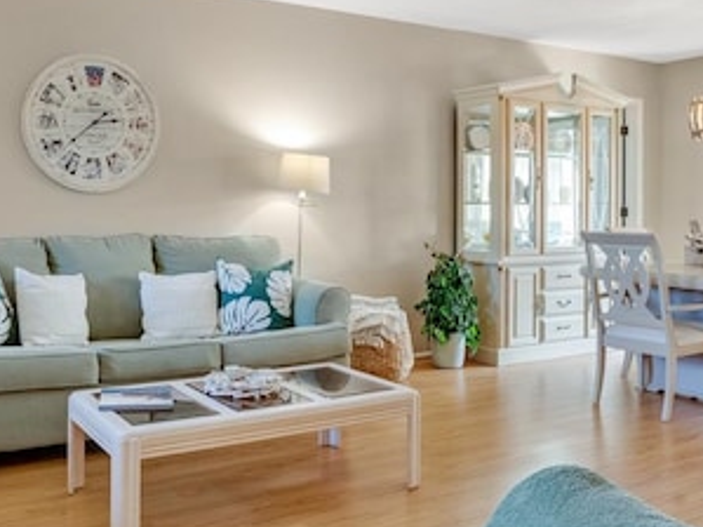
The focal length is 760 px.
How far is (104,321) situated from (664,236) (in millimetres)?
5297

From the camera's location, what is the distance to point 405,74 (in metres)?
5.46

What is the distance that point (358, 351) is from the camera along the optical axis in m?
4.52

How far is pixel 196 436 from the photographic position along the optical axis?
2489 mm

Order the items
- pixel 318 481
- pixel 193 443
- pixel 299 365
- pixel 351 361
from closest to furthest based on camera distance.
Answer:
pixel 193 443 → pixel 318 481 → pixel 299 365 → pixel 351 361

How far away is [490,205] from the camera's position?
5.57m

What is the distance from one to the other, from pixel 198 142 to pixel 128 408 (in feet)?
7.45

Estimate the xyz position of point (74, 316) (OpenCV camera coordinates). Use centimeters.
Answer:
(-133, 25, 350)

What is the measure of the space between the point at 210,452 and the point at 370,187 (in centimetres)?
252

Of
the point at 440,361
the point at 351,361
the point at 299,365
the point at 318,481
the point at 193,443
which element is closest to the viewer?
the point at 193,443

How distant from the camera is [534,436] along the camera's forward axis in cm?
379

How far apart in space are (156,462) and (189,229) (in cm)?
167

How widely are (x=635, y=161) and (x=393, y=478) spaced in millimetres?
4138

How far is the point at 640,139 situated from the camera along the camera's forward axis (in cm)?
628

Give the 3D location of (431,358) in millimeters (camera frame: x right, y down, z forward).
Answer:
(529, 654, 5501)

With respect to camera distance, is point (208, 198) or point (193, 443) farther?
point (208, 198)

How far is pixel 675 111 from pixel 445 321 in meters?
3.38

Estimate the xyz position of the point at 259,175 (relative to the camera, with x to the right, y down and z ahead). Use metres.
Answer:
(-0.60, -0.56, 4.78)

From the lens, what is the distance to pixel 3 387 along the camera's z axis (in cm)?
297

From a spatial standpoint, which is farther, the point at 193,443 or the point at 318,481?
the point at 318,481

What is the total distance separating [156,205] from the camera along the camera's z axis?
4367mm

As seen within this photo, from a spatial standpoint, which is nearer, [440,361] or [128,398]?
[128,398]

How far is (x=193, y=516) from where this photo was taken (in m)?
2.67
